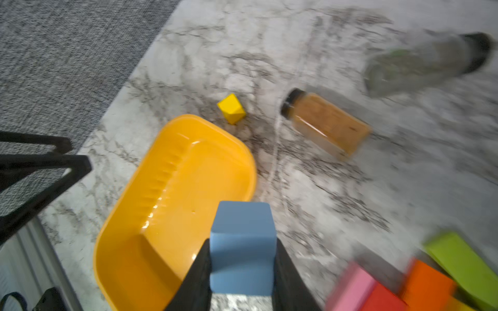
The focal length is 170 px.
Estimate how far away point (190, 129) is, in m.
0.280
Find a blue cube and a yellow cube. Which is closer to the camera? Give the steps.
Blue cube: at (242, 240), depth: about 7.6 cm
Yellow cube: at (230, 107), depth: about 27.9 cm
Comparison: 7.6 < 27.9
Closer: blue cube
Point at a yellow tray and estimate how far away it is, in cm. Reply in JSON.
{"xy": [196, 170], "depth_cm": 30.1}
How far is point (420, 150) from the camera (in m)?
0.218
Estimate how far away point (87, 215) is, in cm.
34.9
